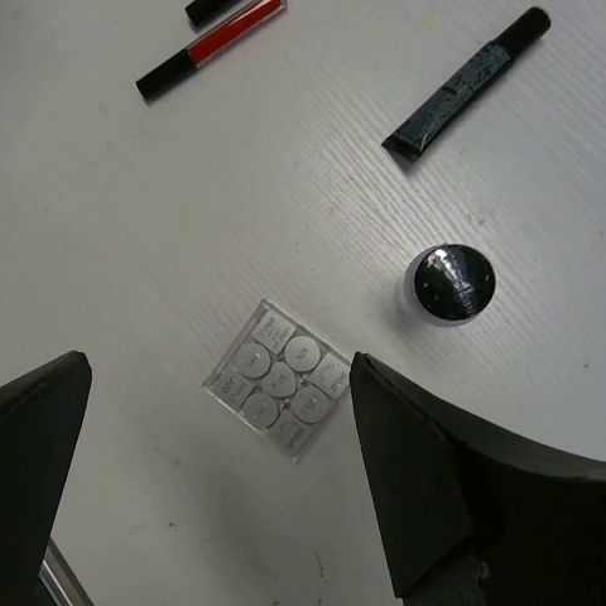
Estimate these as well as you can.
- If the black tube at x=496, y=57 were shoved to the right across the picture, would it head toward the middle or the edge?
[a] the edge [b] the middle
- a
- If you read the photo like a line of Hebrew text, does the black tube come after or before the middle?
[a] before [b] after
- a
